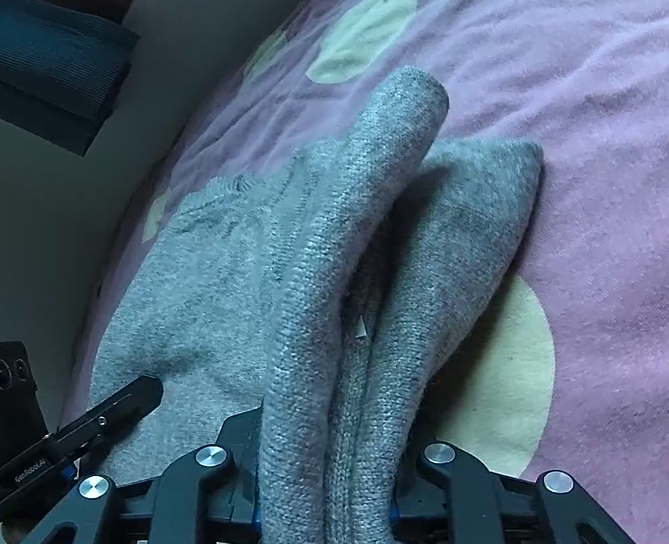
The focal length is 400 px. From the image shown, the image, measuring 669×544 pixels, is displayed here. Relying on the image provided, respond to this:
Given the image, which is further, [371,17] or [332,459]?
[371,17]

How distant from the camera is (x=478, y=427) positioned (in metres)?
0.10

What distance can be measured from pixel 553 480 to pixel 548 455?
13 mm

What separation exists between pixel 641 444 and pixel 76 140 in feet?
2.63

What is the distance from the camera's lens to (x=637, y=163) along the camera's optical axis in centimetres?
8.6

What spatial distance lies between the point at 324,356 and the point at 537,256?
6.8 cm

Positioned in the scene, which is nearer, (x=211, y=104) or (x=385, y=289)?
(x=385, y=289)

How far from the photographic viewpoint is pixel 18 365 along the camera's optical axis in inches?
8.36

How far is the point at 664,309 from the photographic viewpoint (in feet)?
0.23

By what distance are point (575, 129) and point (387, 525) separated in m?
0.12

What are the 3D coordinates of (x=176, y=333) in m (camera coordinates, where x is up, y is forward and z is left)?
(-0.031, 0.191, 0.081)

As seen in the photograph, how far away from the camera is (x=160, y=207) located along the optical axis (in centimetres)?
51.6

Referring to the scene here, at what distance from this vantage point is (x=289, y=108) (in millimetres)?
296

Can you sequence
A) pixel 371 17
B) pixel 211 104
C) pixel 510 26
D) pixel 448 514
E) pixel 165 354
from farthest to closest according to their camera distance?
pixel 211 104
pixel 371 17
pixel 165 354
pixel 510 26
pixel 448 514

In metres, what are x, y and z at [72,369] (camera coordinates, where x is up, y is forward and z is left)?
(-0.235, 0.806, 0.647)

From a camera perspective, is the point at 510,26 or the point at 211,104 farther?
the point at 211,104

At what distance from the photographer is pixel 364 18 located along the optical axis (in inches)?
10.24

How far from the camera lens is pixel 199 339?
0.588 ft

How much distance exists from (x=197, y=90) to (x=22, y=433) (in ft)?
2.00

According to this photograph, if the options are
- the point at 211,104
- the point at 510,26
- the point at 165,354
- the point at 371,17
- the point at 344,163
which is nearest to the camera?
the point at 344,163

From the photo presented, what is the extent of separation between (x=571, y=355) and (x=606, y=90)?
0.291 ft

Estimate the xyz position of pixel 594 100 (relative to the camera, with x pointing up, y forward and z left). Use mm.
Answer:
(58, 103, -87)

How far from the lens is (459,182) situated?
0.10 m
